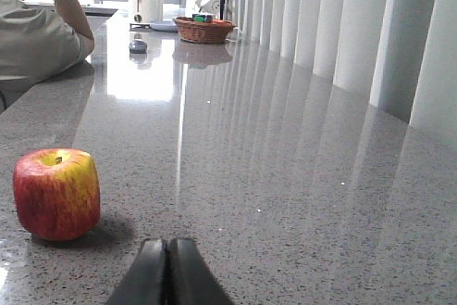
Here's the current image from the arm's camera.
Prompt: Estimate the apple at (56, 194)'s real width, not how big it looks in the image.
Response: roughly 6.5 cm

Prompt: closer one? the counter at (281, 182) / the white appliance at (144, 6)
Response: the counter

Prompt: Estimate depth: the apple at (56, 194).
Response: roughly 34.5 cm

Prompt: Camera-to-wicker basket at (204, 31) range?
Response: roughly 173.1 cm

